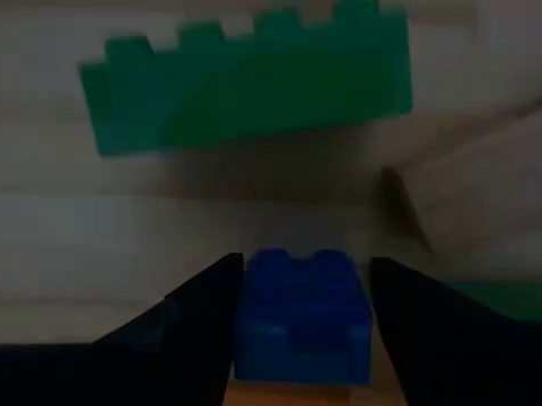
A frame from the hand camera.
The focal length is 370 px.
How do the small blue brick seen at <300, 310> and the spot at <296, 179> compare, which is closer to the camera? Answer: The small blue brick seen at <300, 310> is closer.
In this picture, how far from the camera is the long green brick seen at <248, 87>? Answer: It's about 7.1 centimetres away.
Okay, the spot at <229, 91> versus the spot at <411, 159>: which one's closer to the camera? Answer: Going with the spot at <229, 91>.
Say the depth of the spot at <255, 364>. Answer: Depth: 7.9 centimetres.
